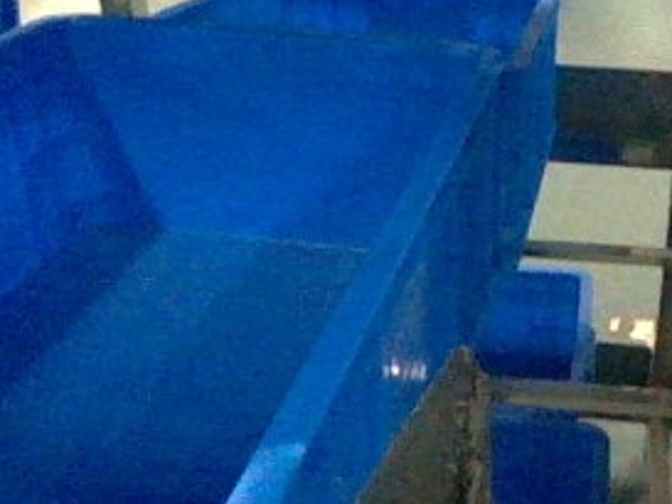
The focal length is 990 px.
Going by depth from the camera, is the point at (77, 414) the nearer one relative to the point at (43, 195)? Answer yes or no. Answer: Yes.
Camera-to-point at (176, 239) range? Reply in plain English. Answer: I'd estimate 74.7cm.
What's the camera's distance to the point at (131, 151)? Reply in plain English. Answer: Estimated at 74.2cm.
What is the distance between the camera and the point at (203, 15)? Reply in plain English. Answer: The depth is 90.4cm.
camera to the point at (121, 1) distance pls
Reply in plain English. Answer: 114.8cm from the camera.
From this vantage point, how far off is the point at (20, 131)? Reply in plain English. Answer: The point at (20, 131) sits about 68.6cm away.
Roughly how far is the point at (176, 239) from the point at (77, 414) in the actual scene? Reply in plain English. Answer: It's about 18.4cm.
